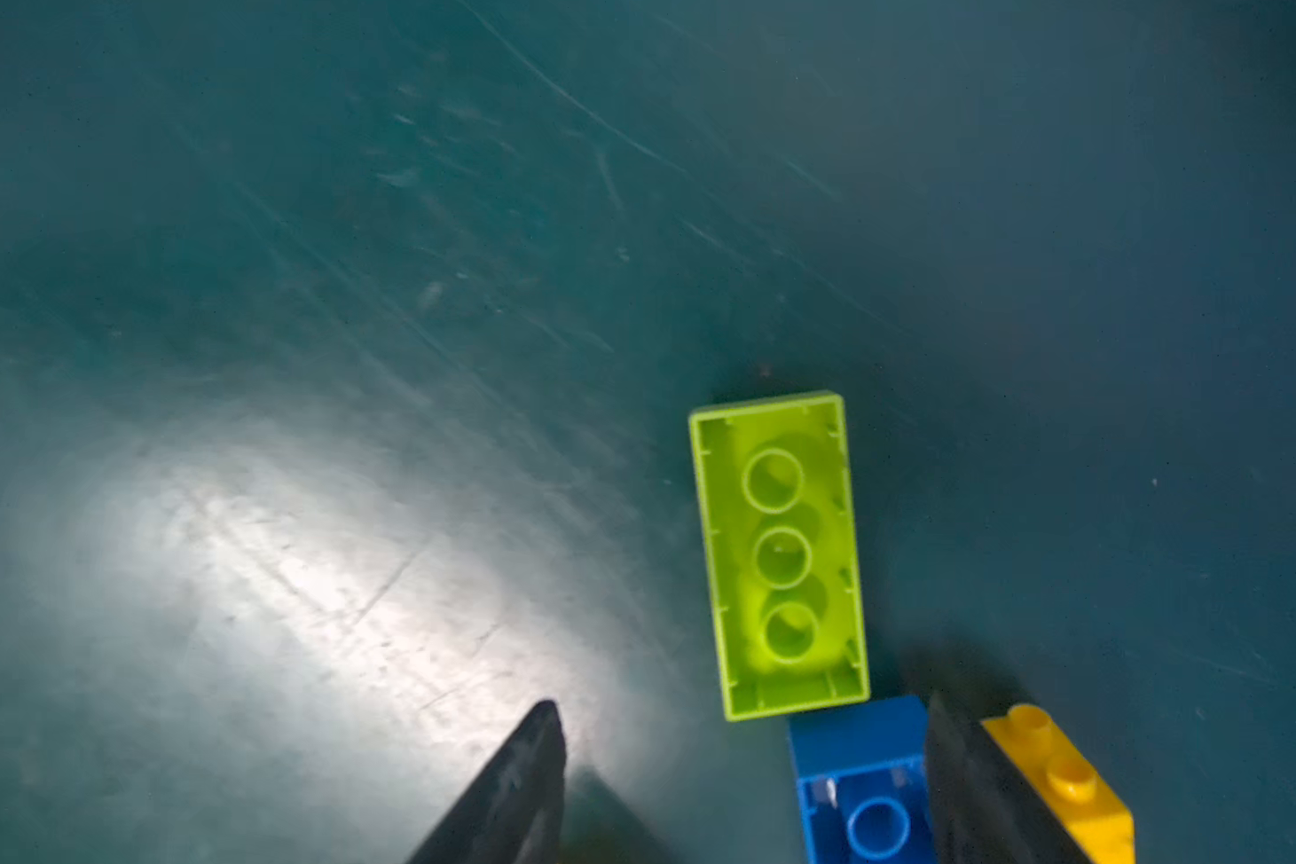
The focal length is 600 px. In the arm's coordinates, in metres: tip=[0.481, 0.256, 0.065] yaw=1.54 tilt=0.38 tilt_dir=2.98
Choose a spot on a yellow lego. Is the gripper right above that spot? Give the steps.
Yellow lego: at (1075, 783)
Spot straight below the gripper: (717, 634)
Gap right in the picture ≈ 0.071 m
Gap up in the picture ≈ -0.026 m
Picture right, in the arm's axes = (cos(yaw), sin(yaw)) = (cos(1.54), sin(1.54)) = (0.031, 1.000)
Picture up, in the arm's axes = (-sin(yaw), cos(yaw)) = (-1.000, 0.031)
Move = gap right × picture right + gap up × picture up = 0.071 × (0.031, 1.000) + (-0.026) × (-1.000, 0.031) = (0.028, 0.070) m
Goal = tip + move = (0.481, 0.256) + (0.028, 0.070) = (0.509, 0.326) m
Length of the move = √(0.028² + 0.070²) = 0.075 m
Lined up (within 0.02 m)? 0.075 ≥ 0.02, so no
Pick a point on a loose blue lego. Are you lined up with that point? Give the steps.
Loose blue lego: at (867, 837)
Spot straight below the gripper: (717, 634)
Gap right in the picture ≈ 0.030 m
Gap up in the picture ≈ -0.041 m
Picture right, in the arm's axes = (cos(yaw), sin(yaw)) = (cos(1.54), sin(1.54)) = (0.031, 1.000)
Picture up, in the arm's axes = (-sin(yaw), cos(yaw)) = (-1.000, 0.031)
Move = gap right × picture right + gap up × picture up = 0.030 × (0.031, 1.000) + (-0.041) × (-1.000, 0.031) = (0.042, 0.029) m
Goal = tip + move = (0.481, 0.256) + (0.042, 0.029) = (0.523, 0.285) m
Length of the move = √(0.042² + 0.029²) = 0.051 m
Lined up (within 0.02 m)? 0.051 ≥ 0.02, so no
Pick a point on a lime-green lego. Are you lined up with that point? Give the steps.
Lime-green lego: at (780, 556)
Spot straight below the gripper: (717, 634)
Gap right in the picture ≈ 0.014 m
Gap up in the picture ≈ 0.014 m
Picture right, in the arm's axes = (cos(yaw), sin(yaw)) = (cos(1.54), sin(1.54)) = (0.031, 1.000)
Picture up, in the arm's axes = (-sin(yaw), cos(yaw)) = (-1.000, 0.031)
Move = gap right × picture right + gap up × picture up = 0.014 × (0.031, 1.000) + 0.014 × (-1.000, 0.031) = (-0.014, 0.014) m
Goal = tip + move = (0.481, 0.256) + (-0.014, 0.014) = (0.467, 0.270) m
Length of the move = √((-0.014)² + 0.014²) = 0.01980 m
Lined up (within 0.02 m)? 0.01980 < 0.02, so yes
